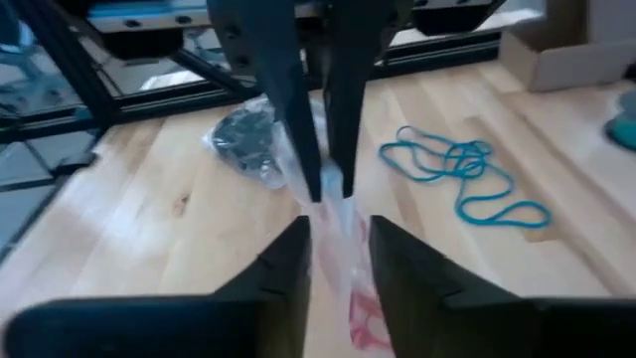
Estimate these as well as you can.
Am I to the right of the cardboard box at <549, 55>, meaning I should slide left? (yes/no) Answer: no
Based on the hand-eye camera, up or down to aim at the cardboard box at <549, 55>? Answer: up
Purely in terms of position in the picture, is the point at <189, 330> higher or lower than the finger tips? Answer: lower
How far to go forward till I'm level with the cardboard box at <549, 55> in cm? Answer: approx. 30.3 cm
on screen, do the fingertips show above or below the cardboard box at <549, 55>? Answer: below
